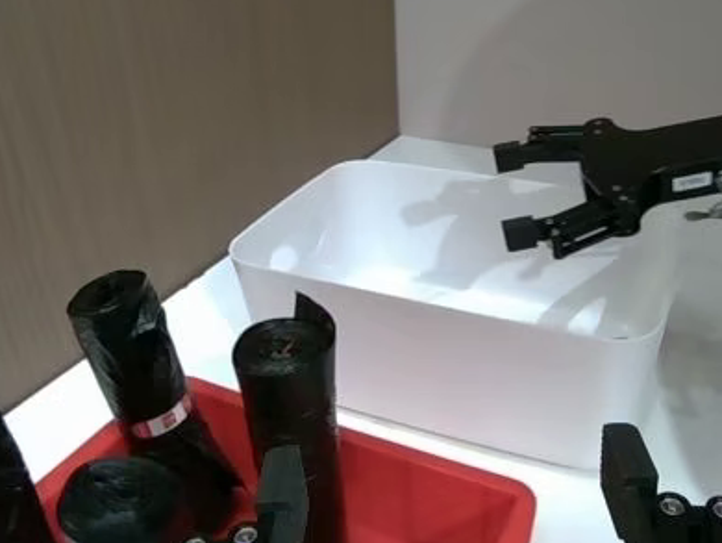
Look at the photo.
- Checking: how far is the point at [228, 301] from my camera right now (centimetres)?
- Depth: 68.2 centimetres.
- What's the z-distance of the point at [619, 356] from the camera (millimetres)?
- Roughly 416 millimetres from the viewpoint.
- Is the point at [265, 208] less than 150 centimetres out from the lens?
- yes
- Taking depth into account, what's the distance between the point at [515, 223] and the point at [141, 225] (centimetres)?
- 36.6 centimetres or so.
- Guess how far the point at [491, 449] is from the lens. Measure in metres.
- It's about 0.505 metres away.
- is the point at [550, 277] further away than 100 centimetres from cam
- no
